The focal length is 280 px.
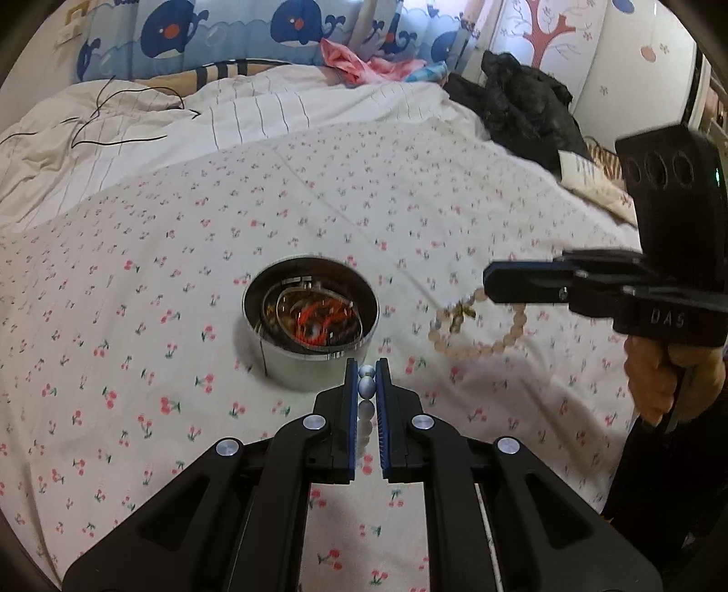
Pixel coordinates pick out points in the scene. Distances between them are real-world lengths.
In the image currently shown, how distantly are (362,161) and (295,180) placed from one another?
0.136m

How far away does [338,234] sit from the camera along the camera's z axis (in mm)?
311

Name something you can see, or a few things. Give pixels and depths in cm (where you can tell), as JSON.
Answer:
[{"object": "bed", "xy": [136, 318], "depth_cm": 19.0}, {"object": "round metal tin", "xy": [314, 364], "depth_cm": 17.0}, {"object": "white bead bracelet", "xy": [366, 387]}]

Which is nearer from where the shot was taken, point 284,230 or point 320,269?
point 320,269

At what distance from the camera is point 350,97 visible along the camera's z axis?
2.043 feet

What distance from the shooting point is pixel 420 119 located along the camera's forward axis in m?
0.686

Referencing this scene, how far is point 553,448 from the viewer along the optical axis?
0.573ft

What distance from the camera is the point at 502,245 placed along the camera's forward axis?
0.357m

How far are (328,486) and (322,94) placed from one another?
0.791m

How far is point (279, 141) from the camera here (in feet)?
1.423

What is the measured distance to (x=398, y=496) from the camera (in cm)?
15.4

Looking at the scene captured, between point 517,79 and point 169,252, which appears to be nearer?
point 169,252

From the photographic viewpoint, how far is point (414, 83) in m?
0.786

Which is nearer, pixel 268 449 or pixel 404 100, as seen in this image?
pixel 268 449

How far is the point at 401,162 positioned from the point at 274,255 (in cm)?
31.3

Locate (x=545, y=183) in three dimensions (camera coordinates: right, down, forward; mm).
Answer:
(480, -294, 575)

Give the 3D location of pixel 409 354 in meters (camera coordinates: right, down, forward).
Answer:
(0.041, 0.050, 0.235)

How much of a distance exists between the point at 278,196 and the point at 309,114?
1.210 feet
